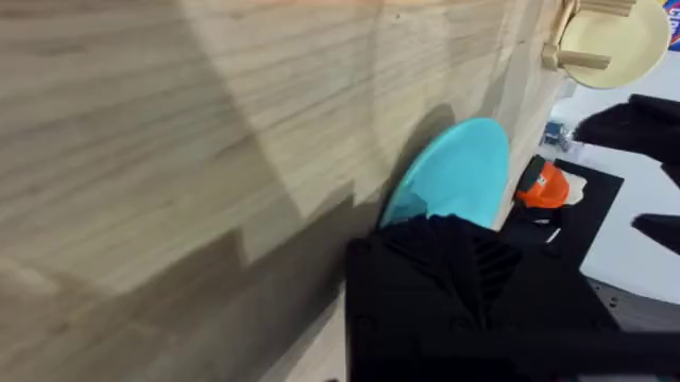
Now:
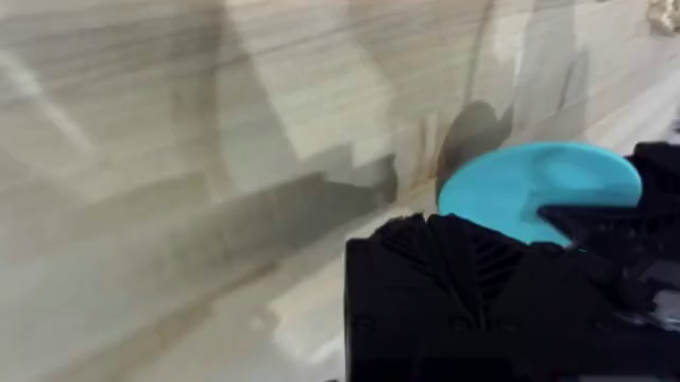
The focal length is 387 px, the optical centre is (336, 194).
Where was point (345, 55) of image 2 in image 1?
[355, 112]
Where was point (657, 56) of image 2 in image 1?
[541, 86]
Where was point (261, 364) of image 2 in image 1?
out of view
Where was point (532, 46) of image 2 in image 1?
[482, 85]
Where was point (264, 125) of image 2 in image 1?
[270, 210]
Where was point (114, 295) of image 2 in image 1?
out of view
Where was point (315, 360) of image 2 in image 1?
out of view
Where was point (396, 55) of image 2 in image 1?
[395, 107]
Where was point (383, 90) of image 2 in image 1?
[380, 146]
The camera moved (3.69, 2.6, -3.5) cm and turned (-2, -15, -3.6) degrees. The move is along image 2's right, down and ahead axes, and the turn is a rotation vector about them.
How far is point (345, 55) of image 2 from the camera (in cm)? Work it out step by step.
Same point in image 1: (355, 112)
Lens distortion: small
Corrected for the turn = (355, 112) rotated by (2, 15, 3.6) degrees = (467, 98)
Shift in x = 467 − 345 = 122 px
Pixels from centre = 467 − 336 = 131 px
Depth = (focal length × move right − pixels from centre × move ahead) / shift = (387 × 3.69 − 131 × (-3.5)) / 122 = (1428.03 − (-458.5)) / 122 = 1886.53 / 122 = 15.5 cm
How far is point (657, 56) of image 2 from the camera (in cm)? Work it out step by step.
Same point in image 1: (541, 86)
Lens distortion: small
Corrected for the turn = (541, 86) rotated by (2, 15, 3.6) degrees = (708, 66)
Shift in x = 708 − 657 = 51 px
Pixels from centre = 708 − 336 = 372 px
Depth = (focal length × move right − pixels from centre × move ahead) / shift = (387 × 3.69 − 372 × (-3.5)) / 51 = (1428.03 − (-1302)) / 51 = 2730.03 / 51 = 53.5 cm
